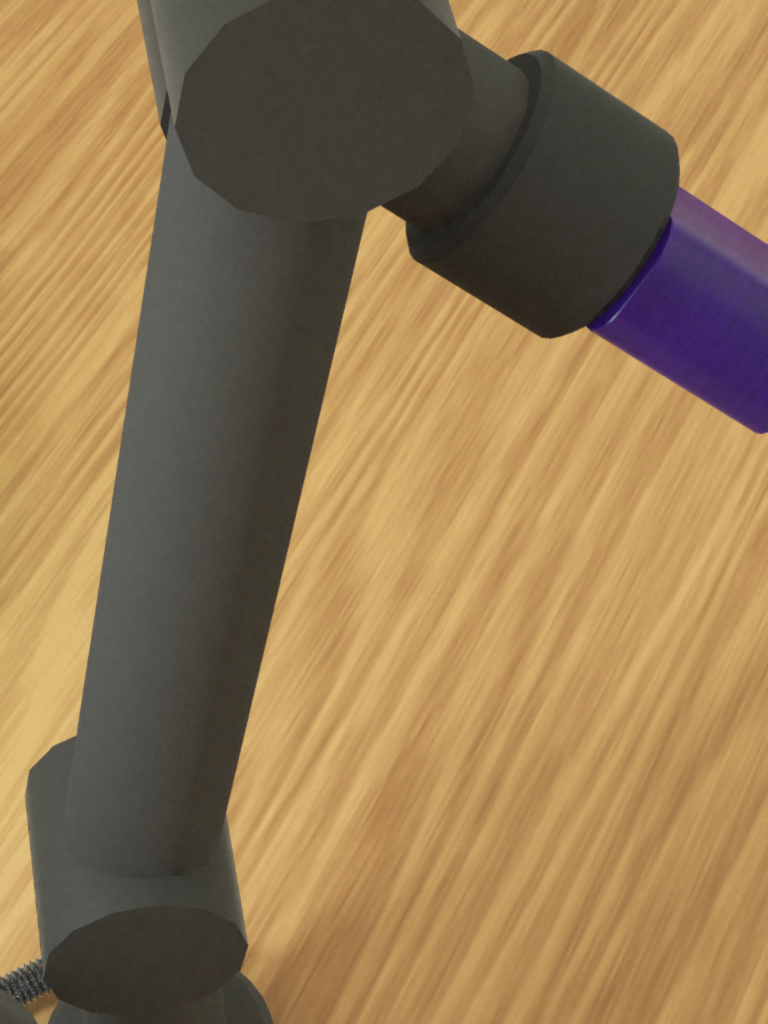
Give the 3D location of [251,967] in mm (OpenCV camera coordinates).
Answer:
(-55, 189, 1003)

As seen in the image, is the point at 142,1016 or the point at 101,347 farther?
the point at 101,347

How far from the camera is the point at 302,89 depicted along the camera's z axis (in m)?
0.55

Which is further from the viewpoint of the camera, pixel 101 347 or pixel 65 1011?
pixel 101 347

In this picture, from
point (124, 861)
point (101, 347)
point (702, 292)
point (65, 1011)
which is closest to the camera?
point (702, 292)

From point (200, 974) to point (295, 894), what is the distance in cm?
19.3

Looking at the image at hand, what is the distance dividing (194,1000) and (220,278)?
13.01 inches

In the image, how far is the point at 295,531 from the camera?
1.16m

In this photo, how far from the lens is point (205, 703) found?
73.9 cm

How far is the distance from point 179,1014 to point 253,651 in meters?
0.20

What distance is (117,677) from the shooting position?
0.74 m

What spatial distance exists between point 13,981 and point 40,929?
0.519ft

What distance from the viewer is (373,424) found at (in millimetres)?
1204

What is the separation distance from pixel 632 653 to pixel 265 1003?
10.13 inches

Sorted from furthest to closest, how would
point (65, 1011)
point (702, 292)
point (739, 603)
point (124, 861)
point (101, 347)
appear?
1. point (101, 347)
2. point (739, 603)
3. point (65, 1011)
4. point (124, 861)
5. point (702, 292)

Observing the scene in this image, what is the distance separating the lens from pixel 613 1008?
39.02 inches

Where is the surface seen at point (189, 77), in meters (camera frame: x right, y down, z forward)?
(-0.044, -0.097, 0.544)

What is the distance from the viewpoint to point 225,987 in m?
0.96

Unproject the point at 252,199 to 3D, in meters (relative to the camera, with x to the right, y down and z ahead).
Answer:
(-0.031, -0.074, 0.574)

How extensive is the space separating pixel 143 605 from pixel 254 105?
20.1cm

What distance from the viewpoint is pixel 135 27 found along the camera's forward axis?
4.627 feet

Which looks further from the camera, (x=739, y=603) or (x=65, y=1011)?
(x=739, y=603)

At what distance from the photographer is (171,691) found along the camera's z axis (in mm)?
732
